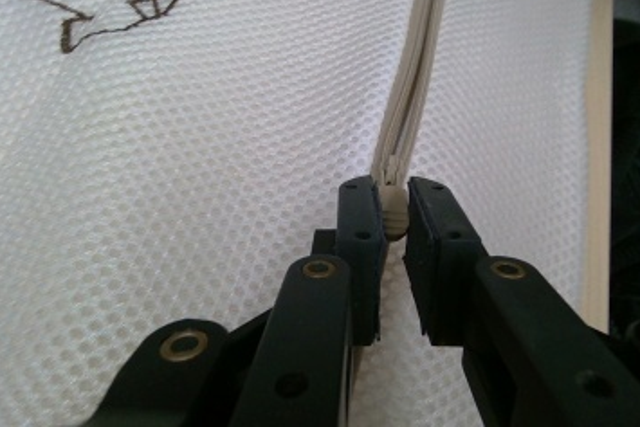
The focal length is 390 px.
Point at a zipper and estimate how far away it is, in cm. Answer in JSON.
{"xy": [397, 137], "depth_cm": 13.5}
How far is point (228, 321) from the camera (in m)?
0.110
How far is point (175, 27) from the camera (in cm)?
14.4
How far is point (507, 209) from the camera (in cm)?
15.2
